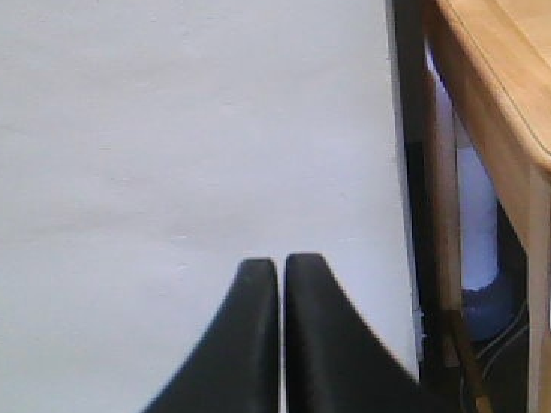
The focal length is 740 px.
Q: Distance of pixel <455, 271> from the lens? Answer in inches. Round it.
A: 47 in from the camera.
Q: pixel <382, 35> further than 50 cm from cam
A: Yes
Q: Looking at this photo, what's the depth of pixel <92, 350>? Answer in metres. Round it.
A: Close to 0.97 m.
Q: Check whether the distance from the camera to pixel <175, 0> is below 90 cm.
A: Yes
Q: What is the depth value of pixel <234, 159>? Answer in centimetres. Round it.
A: Looks like 81 cm.
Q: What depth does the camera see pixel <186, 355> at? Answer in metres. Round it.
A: Close to 0.98 m.
